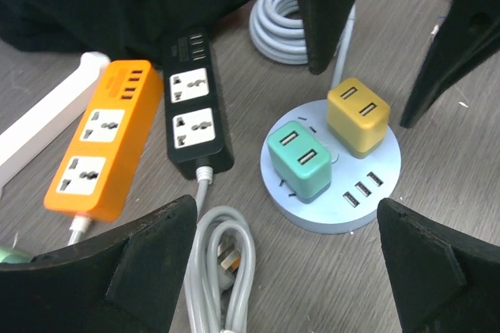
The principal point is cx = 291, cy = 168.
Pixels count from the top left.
1. Give the vector from the gripper fingertips to the socket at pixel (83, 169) in inches, in the camera frame with x right, y down, z forward.
(-6.8, -0.6, 4.0)
